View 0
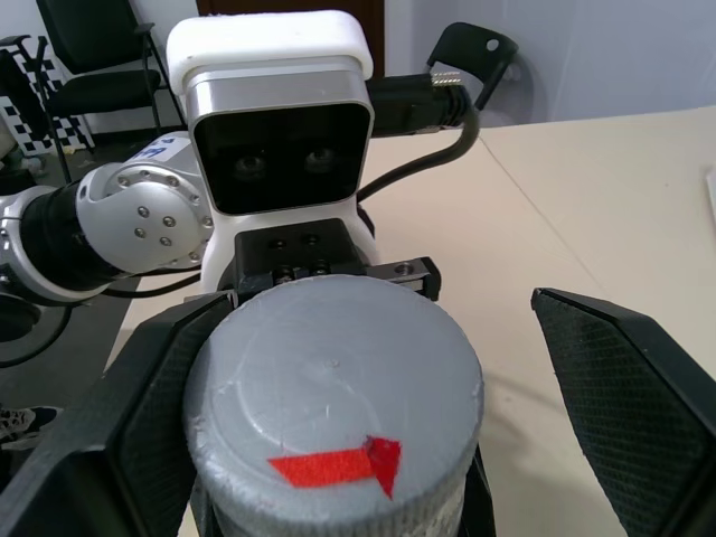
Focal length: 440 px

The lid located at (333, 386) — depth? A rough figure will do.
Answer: 7 cm
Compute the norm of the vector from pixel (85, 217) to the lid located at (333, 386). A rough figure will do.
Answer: 19 cm
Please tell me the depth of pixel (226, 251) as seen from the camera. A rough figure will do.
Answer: 14 cm
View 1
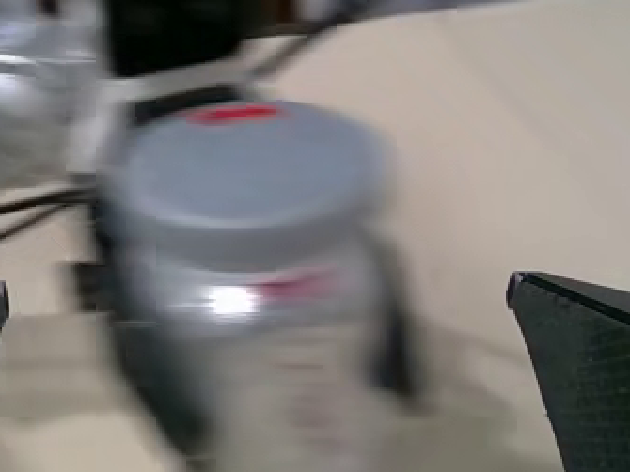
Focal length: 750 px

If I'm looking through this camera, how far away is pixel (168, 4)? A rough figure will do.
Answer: 18 cm
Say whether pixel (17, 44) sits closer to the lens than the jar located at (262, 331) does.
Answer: no
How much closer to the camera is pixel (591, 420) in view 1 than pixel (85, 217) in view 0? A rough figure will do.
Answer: 11 cm
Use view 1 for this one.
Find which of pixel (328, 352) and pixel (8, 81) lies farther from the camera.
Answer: pixel (8, 81)
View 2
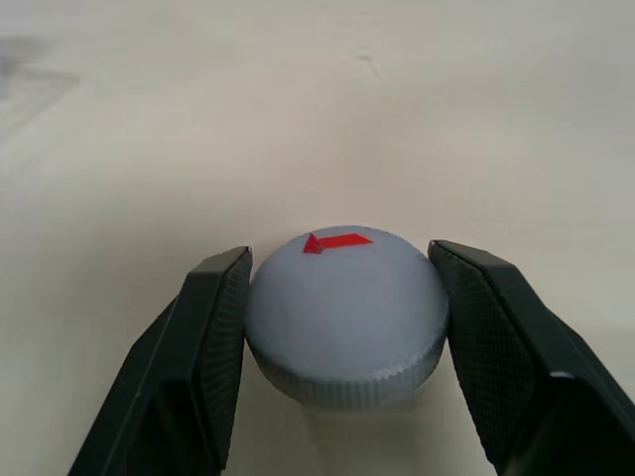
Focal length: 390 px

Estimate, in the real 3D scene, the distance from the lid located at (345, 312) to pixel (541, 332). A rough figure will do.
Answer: 3 cm
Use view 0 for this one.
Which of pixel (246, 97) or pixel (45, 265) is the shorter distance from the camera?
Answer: pixel (246, 97)
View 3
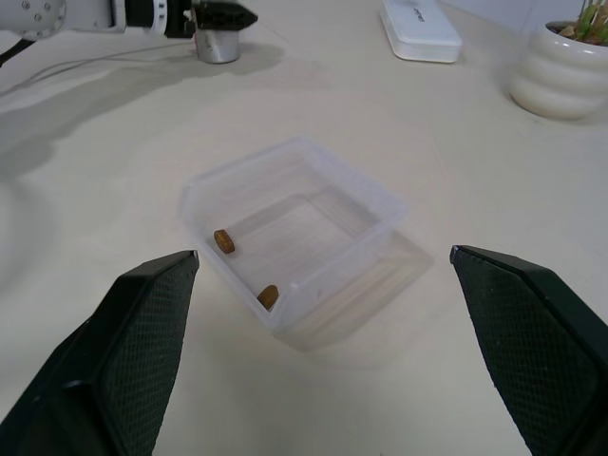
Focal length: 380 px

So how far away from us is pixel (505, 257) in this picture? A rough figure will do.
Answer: 8 cm
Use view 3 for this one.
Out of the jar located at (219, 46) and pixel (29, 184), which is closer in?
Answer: pixel (29, 184)
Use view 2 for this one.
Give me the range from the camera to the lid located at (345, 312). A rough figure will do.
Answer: 8 cm
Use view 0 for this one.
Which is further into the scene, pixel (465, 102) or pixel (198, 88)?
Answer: pixel (465, 102)
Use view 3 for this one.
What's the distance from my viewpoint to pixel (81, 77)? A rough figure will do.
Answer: 41 cm
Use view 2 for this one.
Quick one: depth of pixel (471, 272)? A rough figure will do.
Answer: 8 cm
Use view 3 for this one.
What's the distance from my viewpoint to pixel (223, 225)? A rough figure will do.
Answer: 27 cm
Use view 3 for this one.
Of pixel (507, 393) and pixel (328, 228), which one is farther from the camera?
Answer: pixel (328, 228)
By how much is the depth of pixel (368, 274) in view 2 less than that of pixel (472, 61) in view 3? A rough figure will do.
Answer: 44 cm
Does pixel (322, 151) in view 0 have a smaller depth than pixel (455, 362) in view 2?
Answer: no
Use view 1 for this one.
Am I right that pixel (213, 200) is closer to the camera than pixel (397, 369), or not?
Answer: yes
